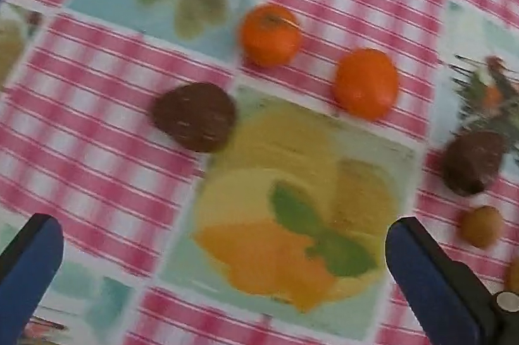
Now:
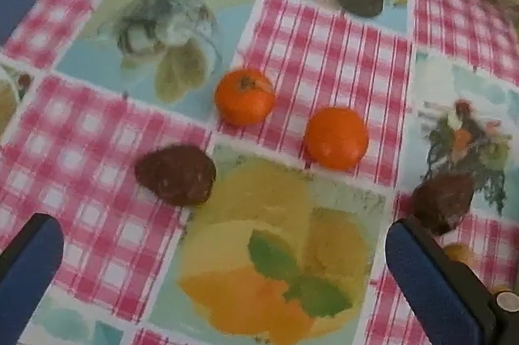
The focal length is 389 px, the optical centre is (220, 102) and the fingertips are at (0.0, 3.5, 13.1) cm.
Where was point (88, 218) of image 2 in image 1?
[99, 164]
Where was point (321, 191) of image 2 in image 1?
[349, 141]
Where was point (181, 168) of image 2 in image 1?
[201, 110]
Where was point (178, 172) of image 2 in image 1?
[197, 114]
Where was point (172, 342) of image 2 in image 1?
[184, 300]
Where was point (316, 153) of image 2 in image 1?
[345, 99]
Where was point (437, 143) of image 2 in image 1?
[468, 98]
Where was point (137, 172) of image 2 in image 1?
[152, 114]
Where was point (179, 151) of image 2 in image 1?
[198, 92]
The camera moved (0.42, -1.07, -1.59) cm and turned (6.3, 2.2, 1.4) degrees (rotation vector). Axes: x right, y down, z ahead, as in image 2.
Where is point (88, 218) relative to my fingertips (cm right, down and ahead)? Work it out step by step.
In image 1: (99, 164)
Lens distortion: too large to triangulate
Estimated depth ~ 20.6 cm
Right of the camera ~ -7.5 cm
Down from the camera ~ 6.6 cm
Offset = (right, down, depth) - fingertips = (-7.5, 6.6, 20.6) - (0.0, 3.5, 13.1) = (-7.5, 3.1, 7.5) cm
Is that point where the fingertips would close? no
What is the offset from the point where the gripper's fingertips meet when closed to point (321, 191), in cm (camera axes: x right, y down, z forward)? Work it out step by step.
In image 1: (349, 141)
Lens distortion: small
Corrected for the turn = (349, 141) rotated by (-6.3, -2.2, -1.4) degrees = (336, 181)
Disparity in x = 336 - 321 = 15 px
Pixels from centre = 336 - 220 = 116 px
Depth = (focal length * move right - pixels from centre * move ahead) / disparity = (389 * 0.42 - 116 * (-1.59)) / 15 = (163.38 - (-184.44)) / 15 = 347.82 / 15 = 23.2 cm
Right of the camera ~ 6.2 cm
Down from the camera ~ 5.5 cm
Offset = (right, down, depth) - fingertips = (6.2, 5.5, 23.2) - (0.0, 3.5, 13.1) = (6.2, 2.0, 10.1) cm
Is that point where the fingertips would close? no
